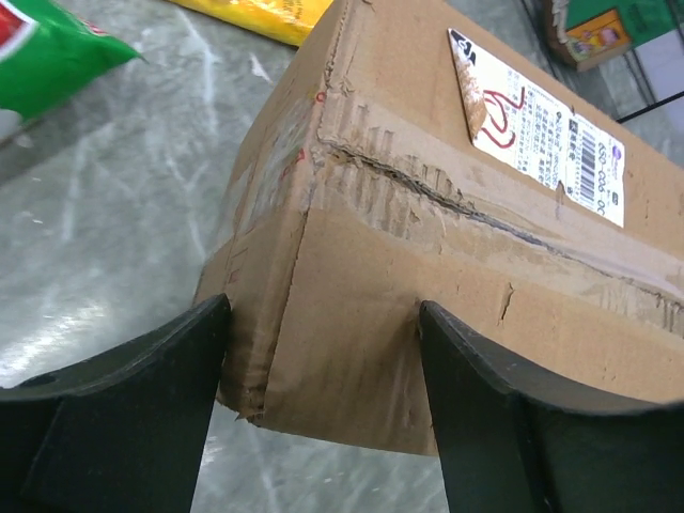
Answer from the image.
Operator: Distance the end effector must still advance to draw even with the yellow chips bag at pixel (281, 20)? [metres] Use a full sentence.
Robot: Along the tool axis, the yellow chips bag at pixel (281, 20) sits beyond the tool tip by 0.276 metres.
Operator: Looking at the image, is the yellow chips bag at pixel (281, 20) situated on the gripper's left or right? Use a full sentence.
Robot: The yellow chips bag at pixel (281, 20) is positioned to the gripper's left.
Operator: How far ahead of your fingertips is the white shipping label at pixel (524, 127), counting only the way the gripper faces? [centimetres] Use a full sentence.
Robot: The approach-axis offset between the TCP and the white shipping label at pixel (524, 127) is 8.7 centimetres.
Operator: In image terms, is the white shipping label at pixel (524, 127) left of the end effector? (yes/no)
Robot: no
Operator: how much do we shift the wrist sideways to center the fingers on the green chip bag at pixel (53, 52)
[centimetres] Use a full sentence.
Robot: Taken left-right from the claw, the green chip bag at pixel (53, 52) is located 13.9 centimetres to the left.
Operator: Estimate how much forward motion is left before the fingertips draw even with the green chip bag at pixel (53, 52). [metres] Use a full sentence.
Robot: Depth-wise, along the approach, the green chip bag at pixel (53, 52) lies in front of the fingers by 0.128 metres.
